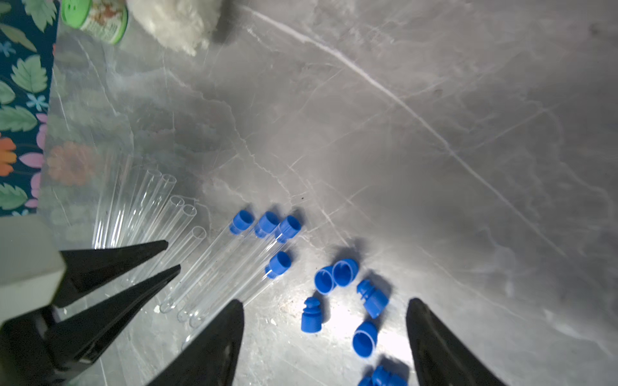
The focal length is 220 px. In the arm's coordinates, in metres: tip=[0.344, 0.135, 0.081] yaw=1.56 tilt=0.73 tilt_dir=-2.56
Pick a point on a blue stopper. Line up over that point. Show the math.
Blue stopper: pixel (376, 300)
Spot straight below the gripper: (360, 276)
Gap right in the image ~ 0.011 m
Gap up in the image ~ -0.012 m
Image right, in the arm's axes = (cos(yaw), sin(yaw)) = (cos(1.56), sin(1.56)) = (0.011, 1.000)
Image up, in the arm's axes = (-sin(yaw), cos(yaw)) = (-1.000, 0.011)
Move = gap right * image right + gap up * image up = 0.011 * (0.011, 1.000) + (-0.012) * (-1.000, 0.011) = (0.012, 0.011) m
New position = tip + move = (0.344, 0.135) + (0.012, 0.011) = (0.356, 0.146) m
Length of the move = sqrt(0.012**2 + 0.011**2) = 0.016 m
Lined up before moving (within 0.02 m)? 0.016 < 0.02, so yes
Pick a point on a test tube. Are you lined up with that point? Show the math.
Test tube: pixel (230, 236)
Spot straight below the gripper: (360, 276)
Gap right in the image ~ -0.133 m
Gap up in the image ~ 0.020 m
Image right, in the arm's axes = (cos(yaw), sin(yaw)) = (cos(1.56), sin(1.56)) = (0.011, 1.000)
Image up, in the arm's axes = (-sin(yaw), cos(yaw)) = (-1.000, 0.011)
Move = gap right * image right + gap up * image up = -0.133 * (0.011, 1.000) + 0.020 * (-1.000, 0.011) = (-0.021, -0.133) m
New position = tip + move = (0.344, 0.135) + (-0.021, -0.133) = (0.323, 0.002) m
Length of the move = sqrt((-0.021)**2 + (-0.133)**2) = 0.135 m
Lined up (within 0.02 m)? 0.135 >= 0.02, so no
